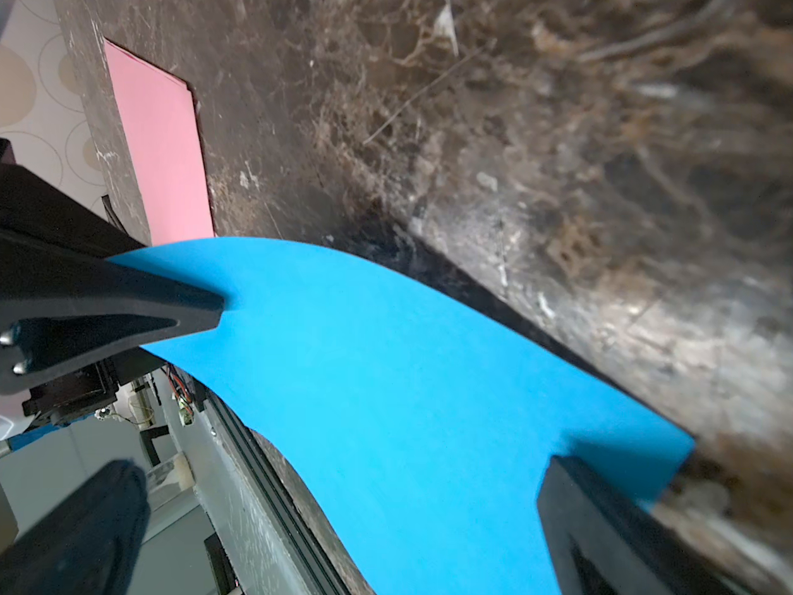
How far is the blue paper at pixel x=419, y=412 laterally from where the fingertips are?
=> Seen from the wrist camera, the blue paper at pixel x=419, y=412 is offset from the fingertips by 2.2 centimetres right.
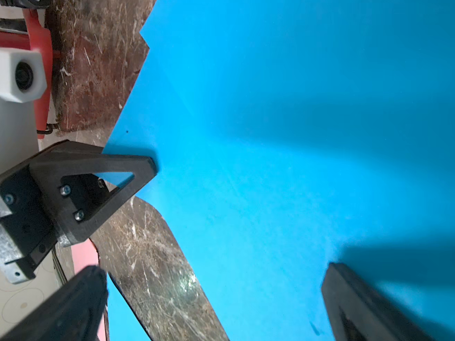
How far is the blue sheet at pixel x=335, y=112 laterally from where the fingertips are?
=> Seen from the wrist camera, the blue sheet at pixel x=335, y=112 is offset from the fingertips by 4.5 centimetres right.
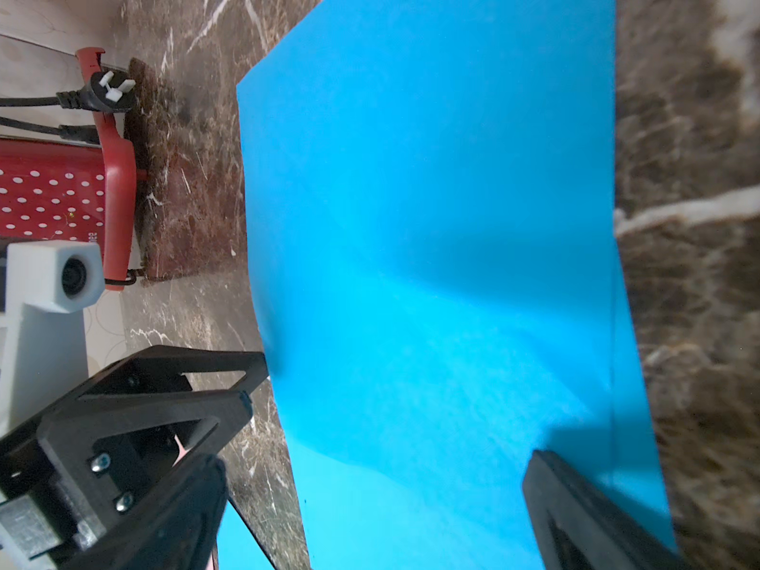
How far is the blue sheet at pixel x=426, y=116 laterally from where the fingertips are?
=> Seen from the wrist camera, the blue sheet at pixel x=426, y=116 is offset from the fingertips by 1.6 centimetres right.
